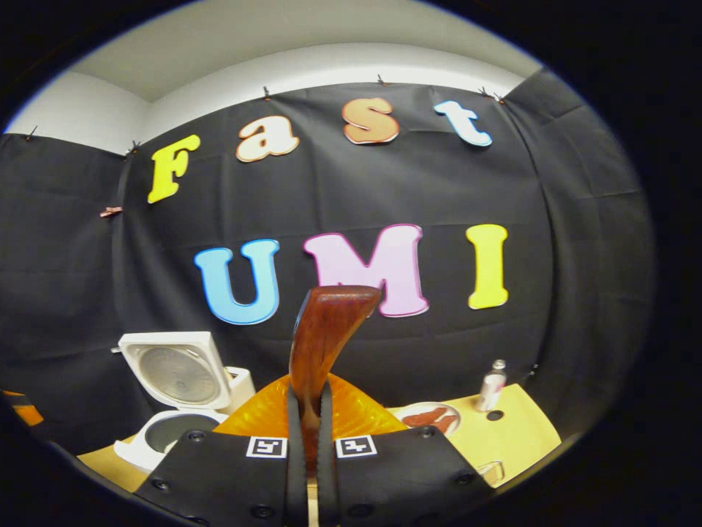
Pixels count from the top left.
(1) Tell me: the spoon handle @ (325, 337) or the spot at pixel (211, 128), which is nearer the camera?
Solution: spoon handle @ (325, 337)
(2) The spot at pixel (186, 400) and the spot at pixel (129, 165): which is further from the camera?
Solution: spot at pixel (129, 165)
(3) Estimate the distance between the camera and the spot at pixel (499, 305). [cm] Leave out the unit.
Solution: 68.5
